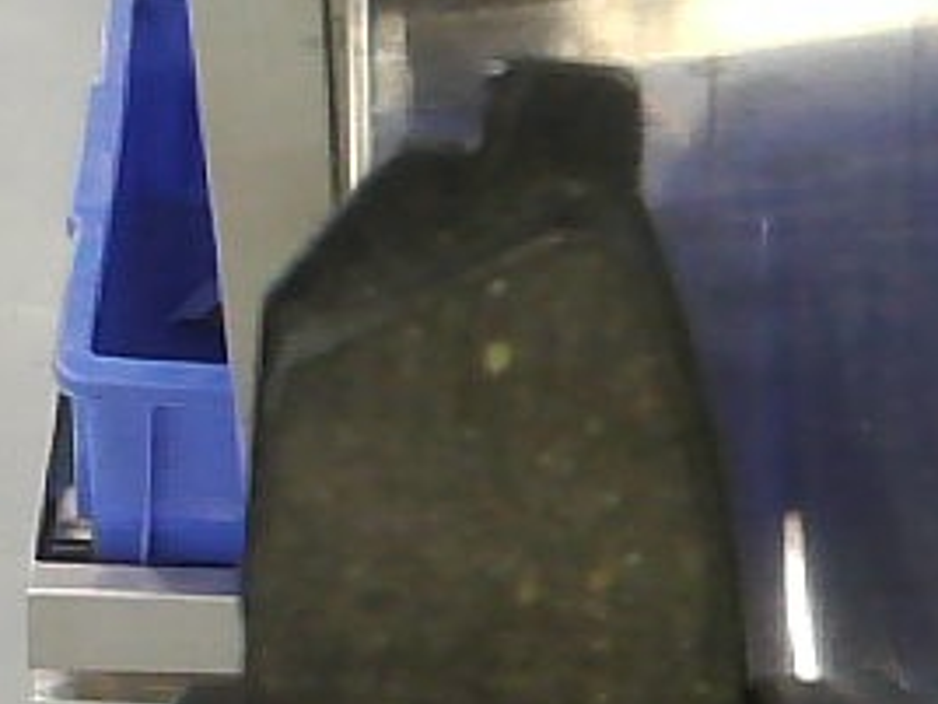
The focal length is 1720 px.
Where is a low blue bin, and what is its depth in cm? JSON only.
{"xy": [187, 432], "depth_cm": 89.3}
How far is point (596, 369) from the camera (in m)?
0.108
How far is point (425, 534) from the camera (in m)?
0.108
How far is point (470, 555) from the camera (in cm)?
10.8
